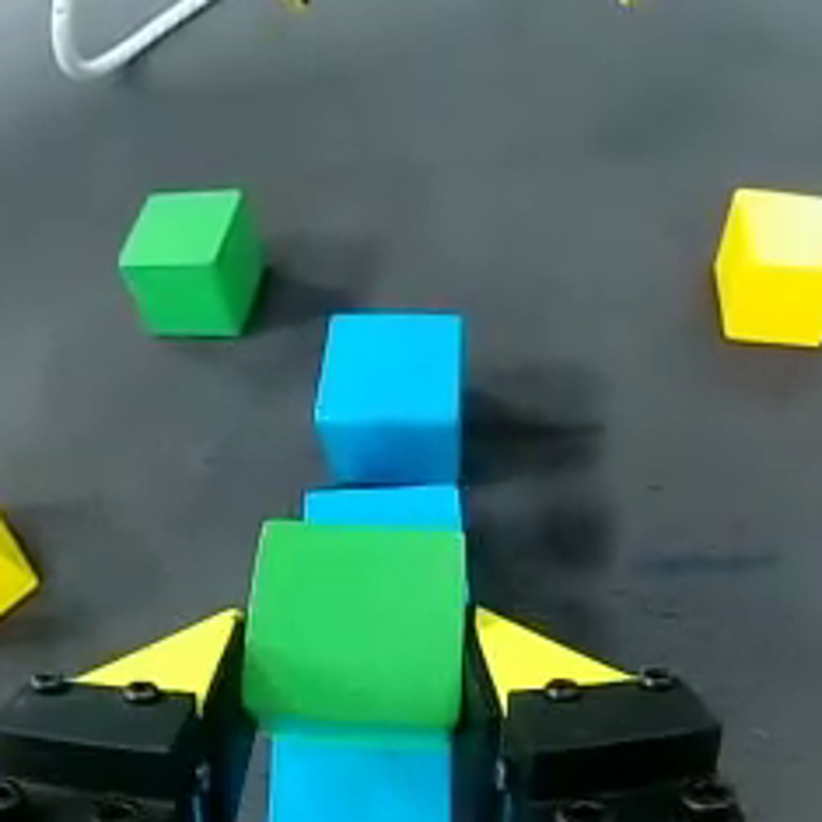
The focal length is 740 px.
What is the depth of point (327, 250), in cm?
22.7
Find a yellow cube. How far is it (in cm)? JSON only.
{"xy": [781, 264], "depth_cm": 16.7}
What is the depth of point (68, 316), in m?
0.223
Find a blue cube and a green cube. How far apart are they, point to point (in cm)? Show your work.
Blue cube: at (393, 376), depth ≈ 15.8 cm
Green cube: at (351, 606), depth ≈ 9.8 cm
Gap in the image plane ≈ 3.1 cm
Depth gap = 15.8 - 9.8 = 6.0 cm
Distance = sqrt(gap in the image plane^2 + depth gap^2) = sqrt(3.1^2 + 6.0^2) = 6.8 cm
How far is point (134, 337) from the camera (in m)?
0.214
